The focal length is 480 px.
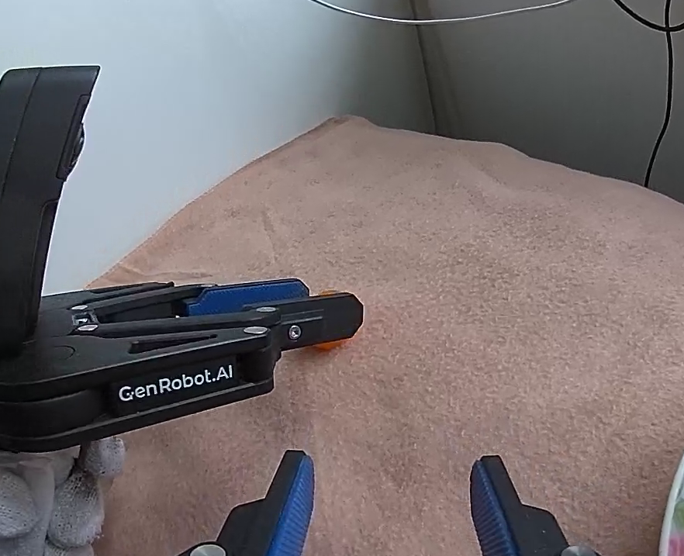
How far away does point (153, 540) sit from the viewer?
6.74 inches

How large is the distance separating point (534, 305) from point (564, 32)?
292 mm

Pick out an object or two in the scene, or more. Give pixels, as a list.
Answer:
- mandarin (332,345)

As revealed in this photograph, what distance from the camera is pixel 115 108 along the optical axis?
0.987ft

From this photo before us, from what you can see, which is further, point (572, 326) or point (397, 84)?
point (397, 84)

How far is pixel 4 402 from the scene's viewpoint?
0.303 ft

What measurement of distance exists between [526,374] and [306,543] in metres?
0.11

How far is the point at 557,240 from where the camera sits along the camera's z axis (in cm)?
23.9

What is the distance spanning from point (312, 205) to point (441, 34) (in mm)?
275

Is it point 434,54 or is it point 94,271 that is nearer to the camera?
point 94,271

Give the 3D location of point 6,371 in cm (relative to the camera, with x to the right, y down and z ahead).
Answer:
(-8.5, 2.0, 9.7)

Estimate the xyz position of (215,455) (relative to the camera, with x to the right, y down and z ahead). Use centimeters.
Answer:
(-5.8, 7.7, 19.7)

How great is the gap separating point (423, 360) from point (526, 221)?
0.364 ft

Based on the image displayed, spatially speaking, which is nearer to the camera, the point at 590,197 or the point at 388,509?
the point at 388,509

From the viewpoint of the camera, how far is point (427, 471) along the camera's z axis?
16.7 centimetres

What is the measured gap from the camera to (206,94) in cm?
34.9

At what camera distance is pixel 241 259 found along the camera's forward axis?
1.014ft

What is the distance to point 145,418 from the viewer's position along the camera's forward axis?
11.0 centimetres
